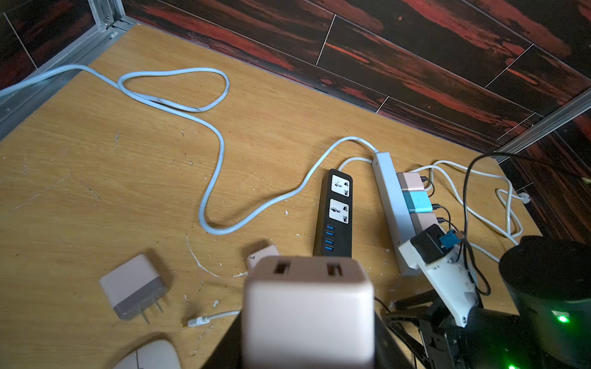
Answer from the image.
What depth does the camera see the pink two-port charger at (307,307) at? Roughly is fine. approx. 63 millimeters
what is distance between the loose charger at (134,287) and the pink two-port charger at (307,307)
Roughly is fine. approx. 227 millimeters
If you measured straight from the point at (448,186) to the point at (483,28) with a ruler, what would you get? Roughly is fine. approx. 333 millimeters
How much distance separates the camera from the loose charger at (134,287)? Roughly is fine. approx. 204 millimeters
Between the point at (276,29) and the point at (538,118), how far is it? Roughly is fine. approx. 810 millimeters
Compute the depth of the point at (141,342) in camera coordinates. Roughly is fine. approx. 205 millimeters
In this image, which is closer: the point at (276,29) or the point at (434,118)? the point at (276,29)
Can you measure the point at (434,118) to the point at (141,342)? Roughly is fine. approx. 791 millimeters
